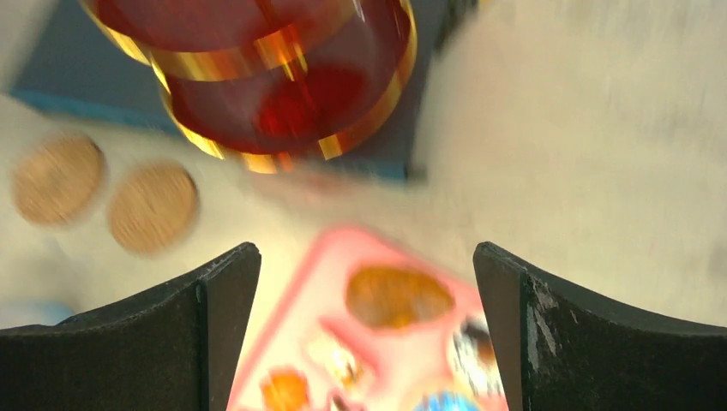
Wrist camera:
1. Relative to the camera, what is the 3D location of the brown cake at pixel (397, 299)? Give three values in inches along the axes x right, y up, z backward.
1.0, -3.1, -13.3
